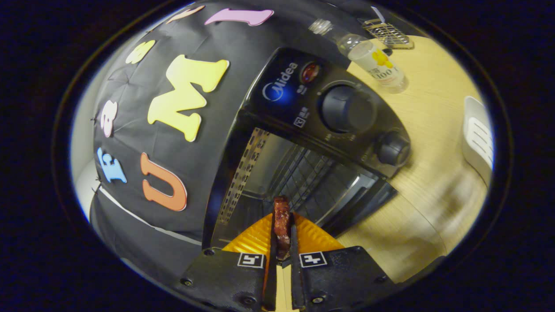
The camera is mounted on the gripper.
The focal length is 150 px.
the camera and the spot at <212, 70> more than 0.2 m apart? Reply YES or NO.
YES
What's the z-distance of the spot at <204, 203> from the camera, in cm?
58.3
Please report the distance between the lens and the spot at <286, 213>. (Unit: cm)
11.1
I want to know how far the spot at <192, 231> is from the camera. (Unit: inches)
26.8
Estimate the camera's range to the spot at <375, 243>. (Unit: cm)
13.2
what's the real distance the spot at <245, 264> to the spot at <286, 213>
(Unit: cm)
6.6
